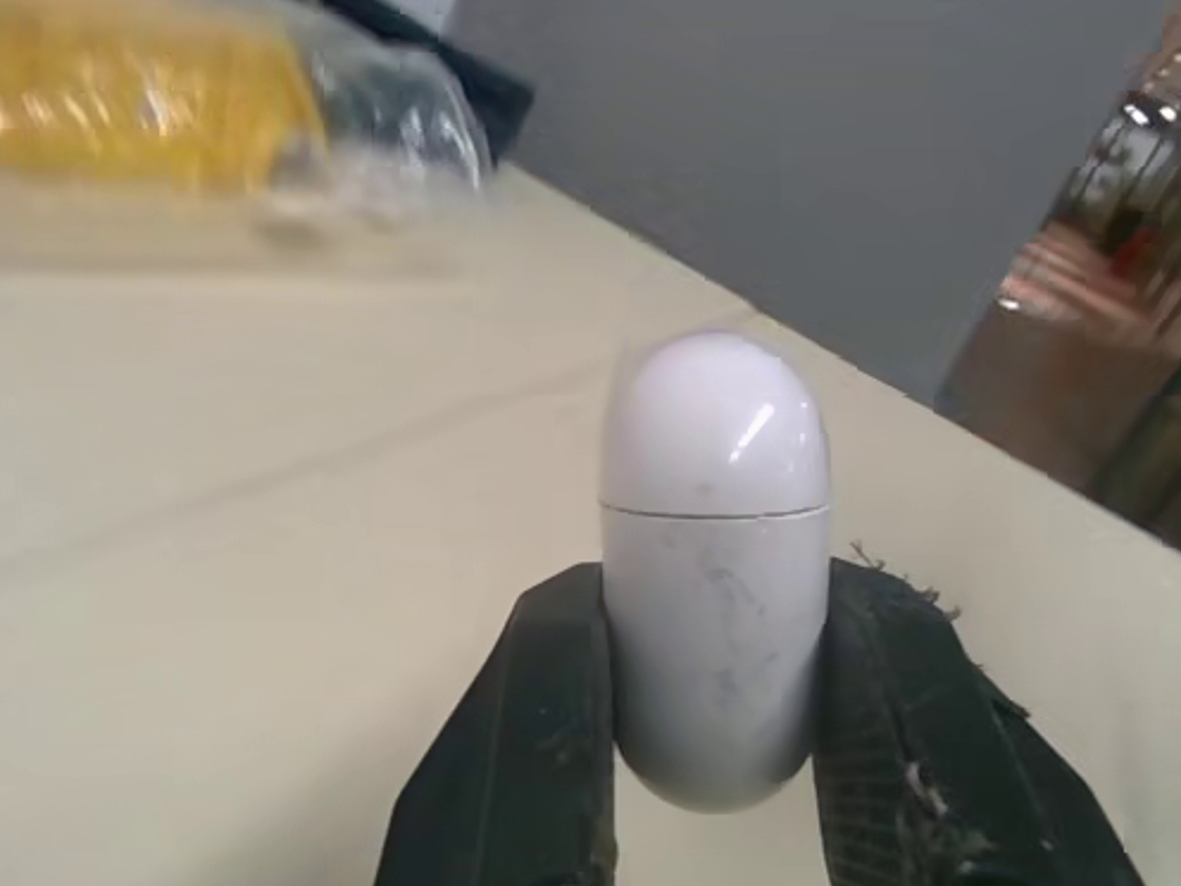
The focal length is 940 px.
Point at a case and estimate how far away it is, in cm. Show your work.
Pixel: (710, 563)
Opposite edges: (715, 332), (715, 810)
Size in the image = 810 - 332 = 478 px
Real size ≈ 4.1 cm
Depth = focal length * real size / size in the image = 940 * 4.1 / 478 = 8.1 cm
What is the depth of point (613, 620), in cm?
8.1
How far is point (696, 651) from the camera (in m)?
0.08
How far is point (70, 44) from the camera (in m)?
0.35
